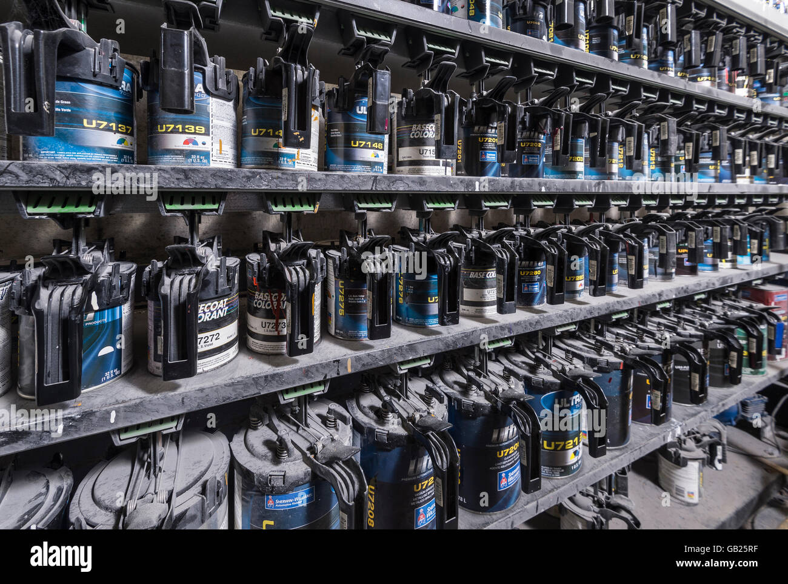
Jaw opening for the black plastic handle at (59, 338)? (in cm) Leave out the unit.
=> 3.8
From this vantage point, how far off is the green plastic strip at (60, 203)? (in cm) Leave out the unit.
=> 46.8
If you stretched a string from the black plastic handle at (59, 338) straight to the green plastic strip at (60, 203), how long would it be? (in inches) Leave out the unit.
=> 5.1
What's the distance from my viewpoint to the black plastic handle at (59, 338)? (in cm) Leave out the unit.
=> 42.7
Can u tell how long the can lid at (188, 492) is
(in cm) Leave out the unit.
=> 17.6
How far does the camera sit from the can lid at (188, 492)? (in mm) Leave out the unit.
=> 522
